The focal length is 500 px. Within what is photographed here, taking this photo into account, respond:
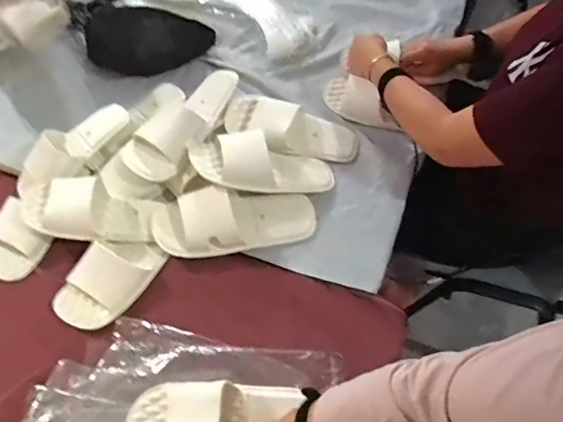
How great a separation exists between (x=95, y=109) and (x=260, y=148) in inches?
14.74

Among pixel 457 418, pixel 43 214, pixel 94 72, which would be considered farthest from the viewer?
pixel 94 72

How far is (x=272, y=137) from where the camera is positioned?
2.822 ft

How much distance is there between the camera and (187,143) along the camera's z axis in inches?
32.76

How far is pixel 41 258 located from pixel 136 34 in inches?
19.07

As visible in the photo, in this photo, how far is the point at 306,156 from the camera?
908mm

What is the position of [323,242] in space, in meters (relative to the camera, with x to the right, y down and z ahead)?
(0.071, 0.053, 0.834)

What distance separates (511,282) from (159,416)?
69.8cm

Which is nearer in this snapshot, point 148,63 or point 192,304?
point 192,304

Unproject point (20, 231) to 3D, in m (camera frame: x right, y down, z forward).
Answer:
(-0.420, 0.033, 0.803)

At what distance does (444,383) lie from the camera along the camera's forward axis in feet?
1.273

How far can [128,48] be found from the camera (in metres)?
1.009

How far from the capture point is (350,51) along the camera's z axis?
3.092 ft

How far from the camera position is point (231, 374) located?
727 mm

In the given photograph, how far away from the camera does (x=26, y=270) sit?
0.789 metres

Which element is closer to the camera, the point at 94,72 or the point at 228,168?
the point at 228,168

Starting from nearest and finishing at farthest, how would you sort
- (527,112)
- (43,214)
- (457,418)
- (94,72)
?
1. (457,418)
2. (43,214)
3. (527,112)
4. (94,72)

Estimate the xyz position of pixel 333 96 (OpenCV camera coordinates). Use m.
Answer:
(0.101, -0.220, 0.955)

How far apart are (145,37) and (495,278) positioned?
0.849 metres

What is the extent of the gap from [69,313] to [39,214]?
0.529ft

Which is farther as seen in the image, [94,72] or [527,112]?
[94,72]

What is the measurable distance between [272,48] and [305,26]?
80mm

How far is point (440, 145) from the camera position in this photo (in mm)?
768
